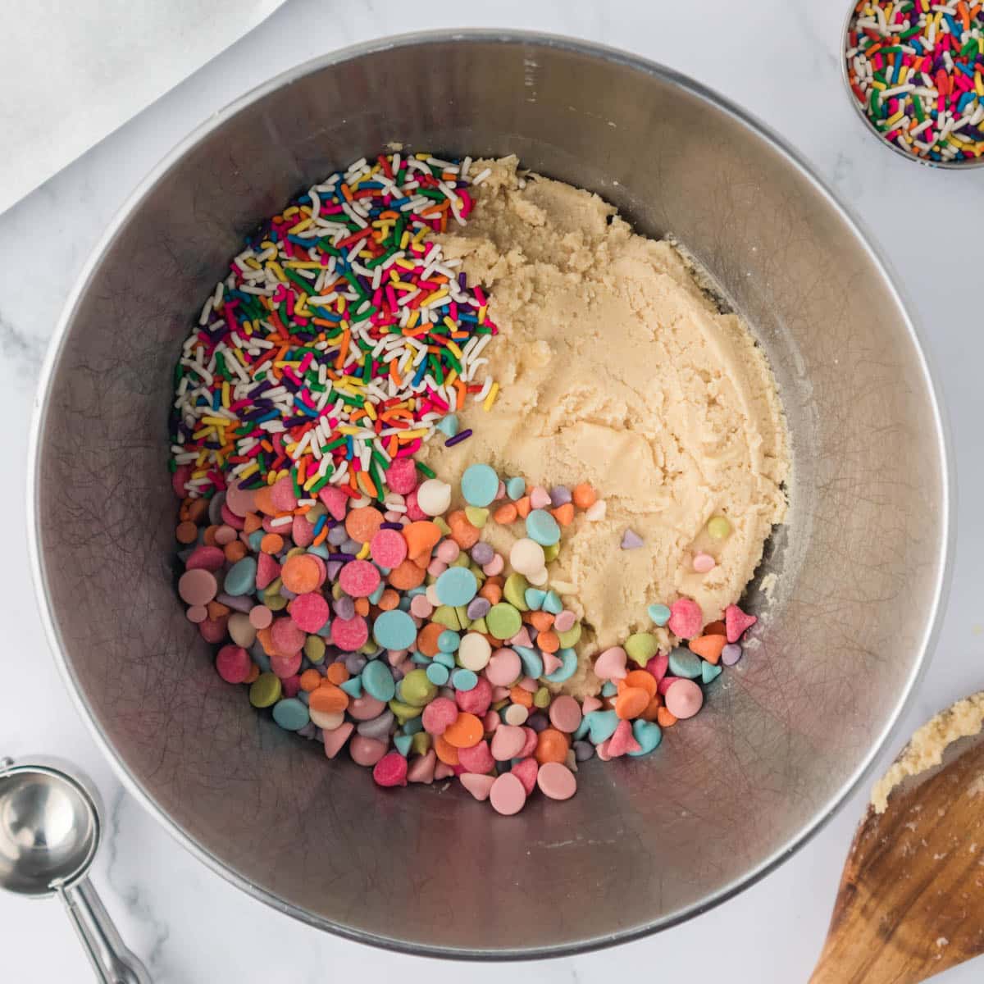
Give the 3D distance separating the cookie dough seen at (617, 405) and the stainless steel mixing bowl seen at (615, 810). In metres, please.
0.107 meters

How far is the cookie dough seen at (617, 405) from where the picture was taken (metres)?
0.398 meters

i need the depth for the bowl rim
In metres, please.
0.357 meters

